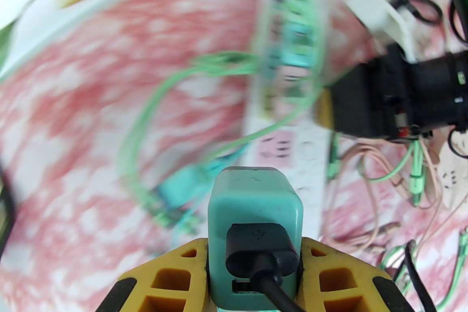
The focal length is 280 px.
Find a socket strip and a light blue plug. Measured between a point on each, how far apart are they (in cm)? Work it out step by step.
Socket strip: pixel (298, 148), depth ~ 24.7 cm
Light blue plug: pixel (192, 180), depth ~ 23.0 cm
Gap in the image plane ~ 9.7 cm
Depth gap = 24.7 - 23.0 = 1.7 cm
Total distance = sqrt(gap in the image plane**2 + depth gap**2) = sqrt(9.7**2 + 1.7**2) = 9.8 cm
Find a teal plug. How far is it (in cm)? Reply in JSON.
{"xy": [248, 194], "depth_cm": 6.9}
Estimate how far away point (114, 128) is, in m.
0.28
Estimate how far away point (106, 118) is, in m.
0.28
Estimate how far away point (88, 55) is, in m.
0.31
